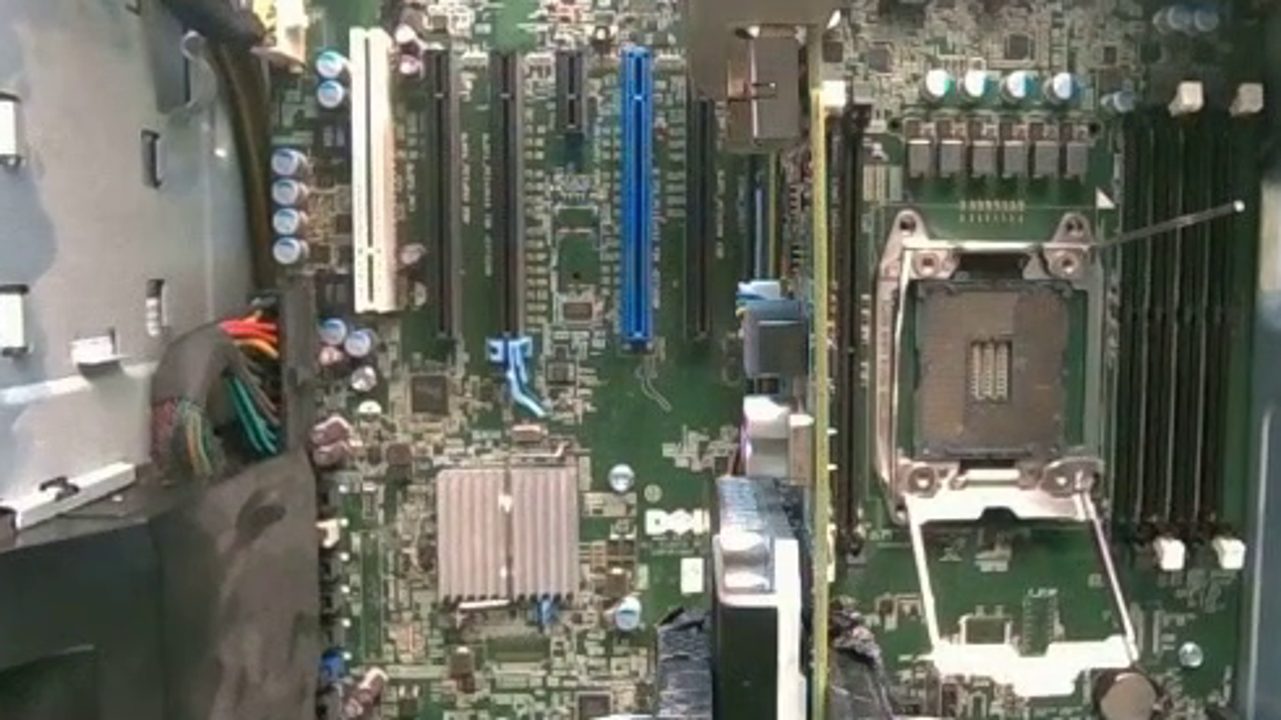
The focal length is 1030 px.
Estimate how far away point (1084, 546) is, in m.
0.347
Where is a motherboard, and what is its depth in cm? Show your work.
Location: (538, 251)
Edges: (321, 347), (1251, 297)
Size in pixels = sqrt((1251 - 321)^2 + (347 - 297)^2) = 931 px
True size: about 30.5 cm
Depth = focal length * true size / size in pixels = 1030 * 30.5 / 931 = 33.7 cm
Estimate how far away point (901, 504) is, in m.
0.337
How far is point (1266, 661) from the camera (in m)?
0.340
